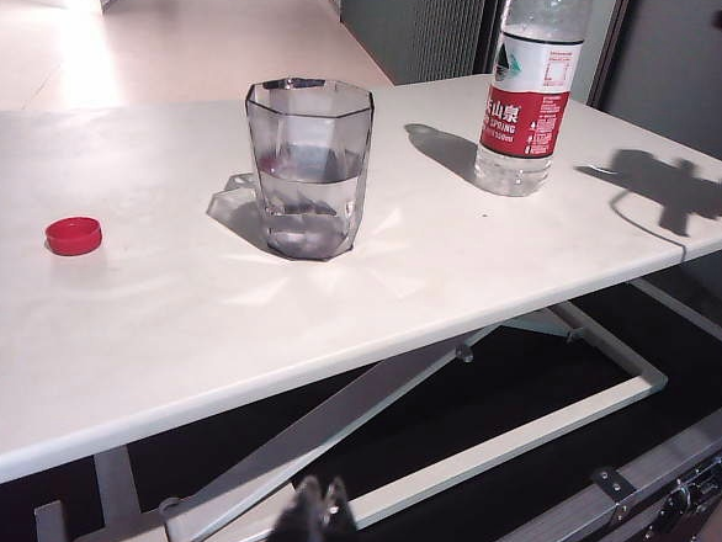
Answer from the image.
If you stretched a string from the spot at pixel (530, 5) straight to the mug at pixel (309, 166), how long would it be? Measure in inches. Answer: around 8.5 in
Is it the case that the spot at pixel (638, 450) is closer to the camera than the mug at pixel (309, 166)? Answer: no
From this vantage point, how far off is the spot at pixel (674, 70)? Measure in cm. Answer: around 124.6 cm
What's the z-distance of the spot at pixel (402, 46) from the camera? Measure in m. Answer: around 3.310 m
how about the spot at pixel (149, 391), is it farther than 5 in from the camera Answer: yes
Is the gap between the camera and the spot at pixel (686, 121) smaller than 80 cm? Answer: no
